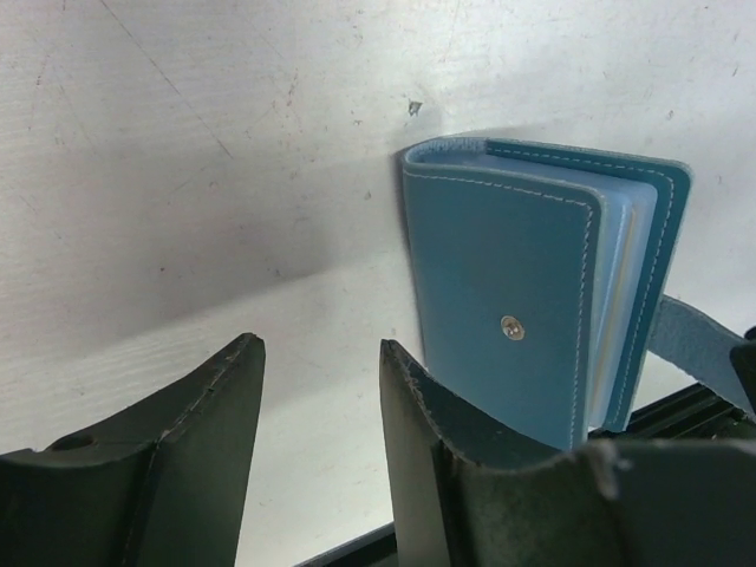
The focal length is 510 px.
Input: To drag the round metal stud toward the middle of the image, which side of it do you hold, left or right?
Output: left
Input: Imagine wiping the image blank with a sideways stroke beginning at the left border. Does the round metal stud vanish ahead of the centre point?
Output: no
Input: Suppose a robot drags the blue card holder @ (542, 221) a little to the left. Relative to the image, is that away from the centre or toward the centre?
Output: toward the centre
